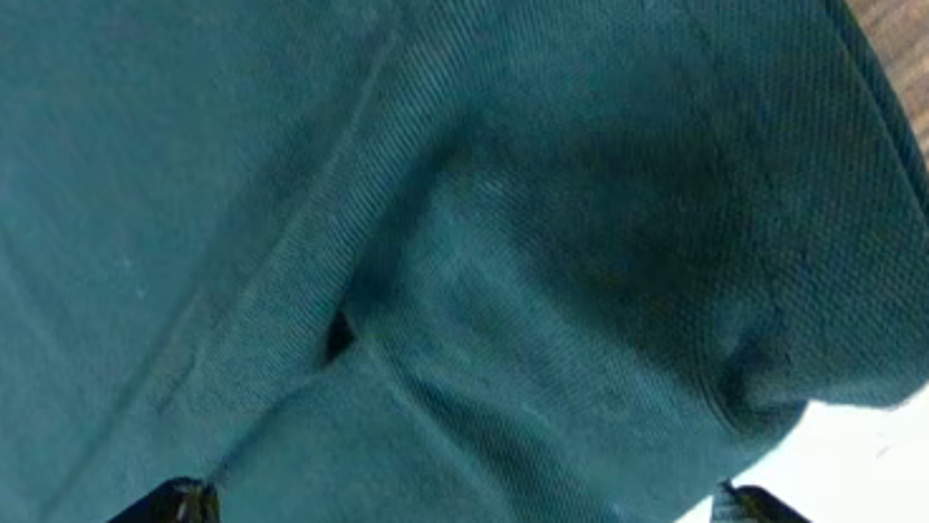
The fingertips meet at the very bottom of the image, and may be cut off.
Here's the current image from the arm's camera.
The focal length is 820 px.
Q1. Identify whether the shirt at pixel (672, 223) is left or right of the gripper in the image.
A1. right

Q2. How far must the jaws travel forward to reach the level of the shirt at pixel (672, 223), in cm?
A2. about 3.6 cm

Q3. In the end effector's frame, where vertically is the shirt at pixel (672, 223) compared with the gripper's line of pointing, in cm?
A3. 2.1 cm up

